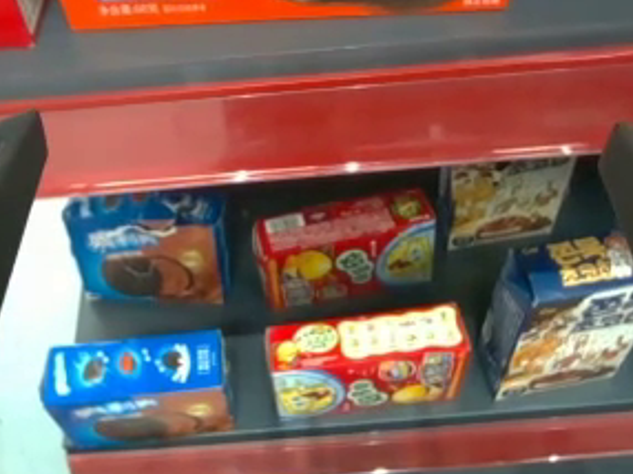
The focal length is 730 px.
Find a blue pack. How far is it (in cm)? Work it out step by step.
Location: (136, 388)
Edges: (43, 400), (226, 381)
Apparent size = √((226 − 43)² + (400 − 381)²) = 184 px
Actual size ≈ 12.2 cm
Depth = focal length × actual size / apparent size = 730 × 12.2 / 184 = 48.4 cm
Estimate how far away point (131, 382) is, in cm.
46.9
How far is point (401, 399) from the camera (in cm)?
51.1
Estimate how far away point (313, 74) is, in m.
0.24
